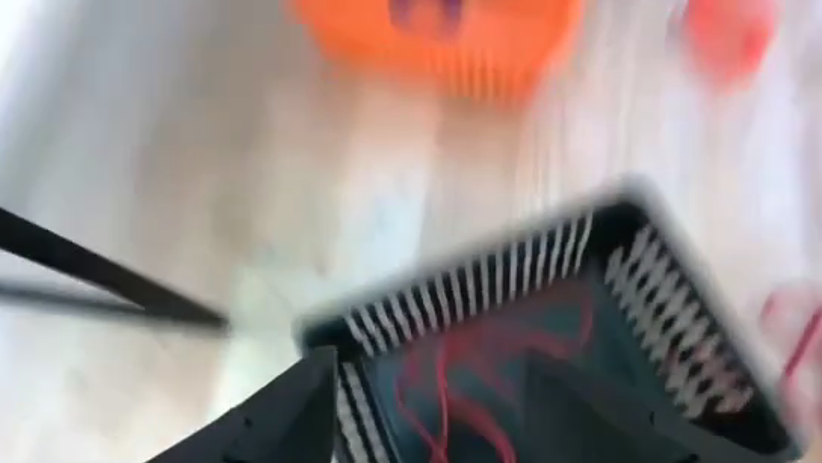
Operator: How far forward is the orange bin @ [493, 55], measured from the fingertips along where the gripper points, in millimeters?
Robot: It's 219 millimeters.
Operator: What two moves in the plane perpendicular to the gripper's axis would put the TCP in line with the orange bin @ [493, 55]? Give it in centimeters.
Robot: Go 5.7 centimeters right and 8.1 centimeters up.
